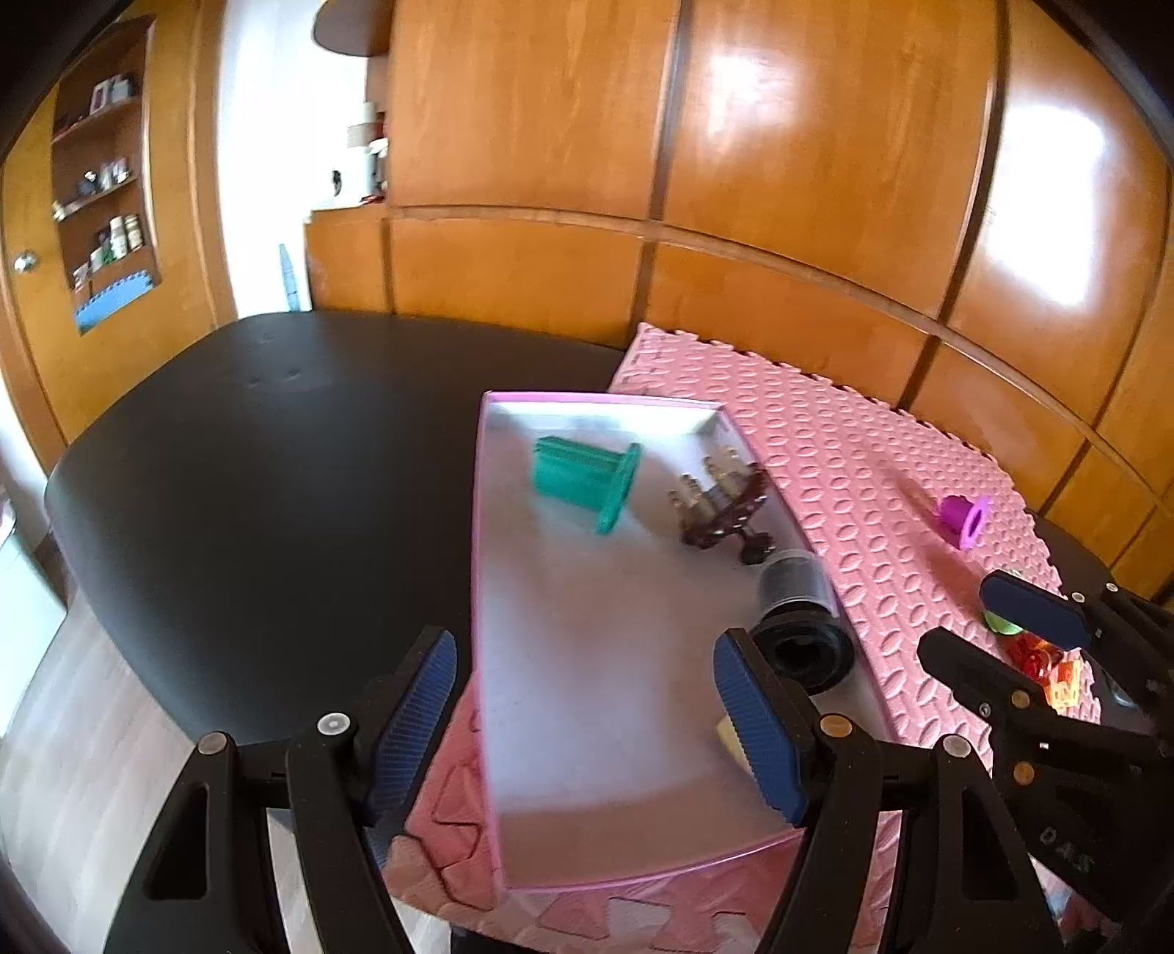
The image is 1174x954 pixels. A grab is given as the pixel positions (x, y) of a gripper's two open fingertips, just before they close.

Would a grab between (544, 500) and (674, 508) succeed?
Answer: No

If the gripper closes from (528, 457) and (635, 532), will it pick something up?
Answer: Yes

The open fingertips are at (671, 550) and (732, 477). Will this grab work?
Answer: Yes

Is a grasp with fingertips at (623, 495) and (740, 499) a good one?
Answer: No

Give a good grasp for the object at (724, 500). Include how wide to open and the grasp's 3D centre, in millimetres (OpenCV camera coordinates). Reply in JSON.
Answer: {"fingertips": [[655, 486], [763, 539]], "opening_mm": 70, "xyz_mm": [72, 0, 254]}

